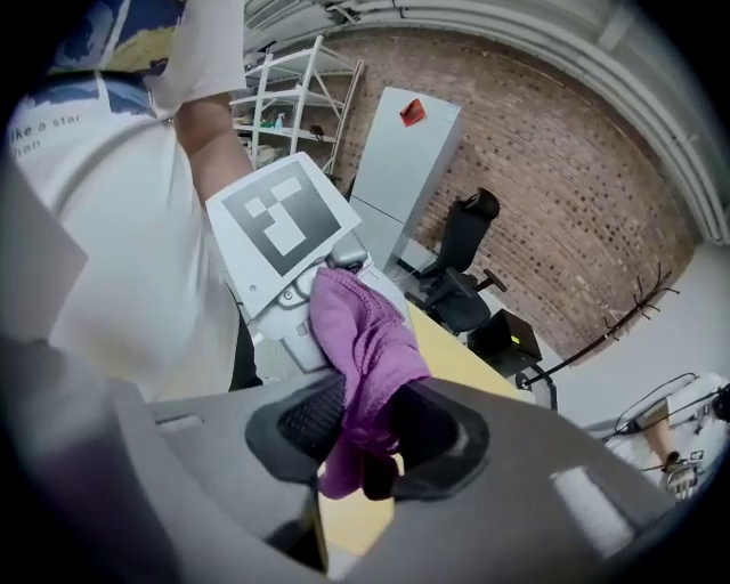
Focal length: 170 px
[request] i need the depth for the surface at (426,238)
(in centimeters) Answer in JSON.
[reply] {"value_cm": 177}
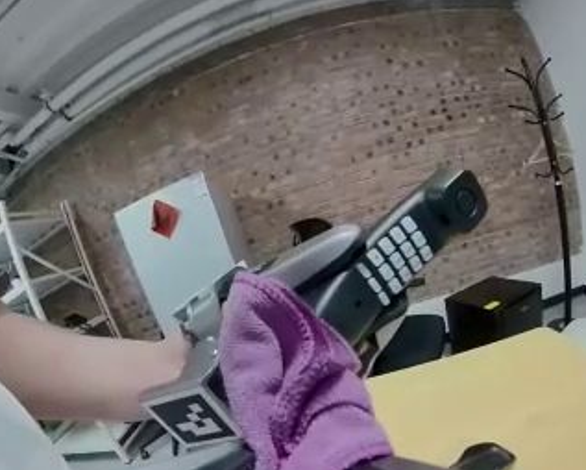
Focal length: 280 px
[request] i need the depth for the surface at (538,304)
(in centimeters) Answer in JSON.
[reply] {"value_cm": 120}
